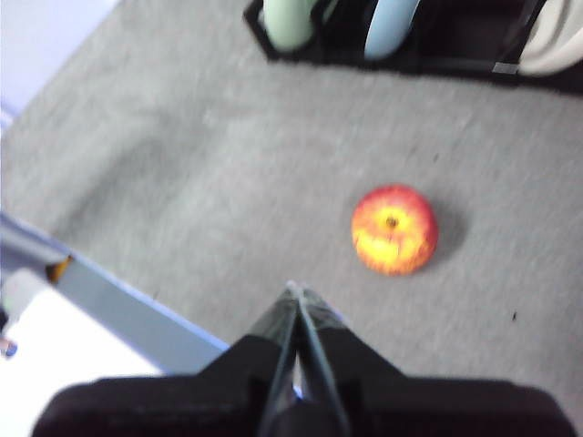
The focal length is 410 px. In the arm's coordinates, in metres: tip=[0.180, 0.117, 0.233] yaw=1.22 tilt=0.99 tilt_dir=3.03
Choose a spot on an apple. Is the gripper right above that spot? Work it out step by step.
Apple: at (395, 231)
Going straight down, the gripper lands at: (394, 405)
Gap right in the picture ≈ 0.024 m
Gap up in the picture ≈ 0.112 m
Picture right, in the arm's axes = (cos(yaw), sin(yaw)) = (cos(1.22), sin(1.22)) = (0.344, 0.939)
Picture up, in the arm's axes = (-sin(yaw), cos(yaw)) = (-0.939, 0.344)
Move = gap right × picture right + gap up × picture up = 0.024 × (0.344, 0.939) + 0.112 × (-0.939, 0.344) = (-0.097, 0.061) m
Goal = tip + move = (0.180, 0.117) + (-0.097, 0.061) = (0.083, 0.178) m
Length of the move = √((-0.097)² + 0.061²) = 0.115 m
Lined up (within 0.02 m)? 0.115 ≥ 0.02, so no
